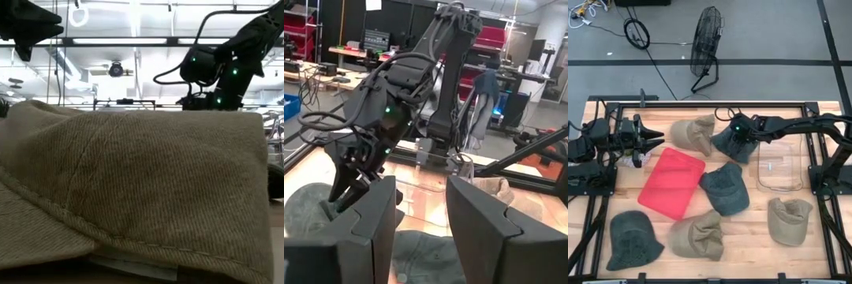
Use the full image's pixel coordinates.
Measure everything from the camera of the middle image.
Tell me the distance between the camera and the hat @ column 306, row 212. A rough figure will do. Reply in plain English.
Measured from the camera, the hat @ column 306, row 212 is 448 mm away.
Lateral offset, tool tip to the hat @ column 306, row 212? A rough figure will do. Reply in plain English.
The side offset from the fingertips to the hat @ column 306, row 212 works out to 174 mm to the left.
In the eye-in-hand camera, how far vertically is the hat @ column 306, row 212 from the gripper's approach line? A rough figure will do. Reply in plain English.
The up/down move of the end effector in its own frame that lines it up with the hat @ column 306, row 212 is 210 mm down.
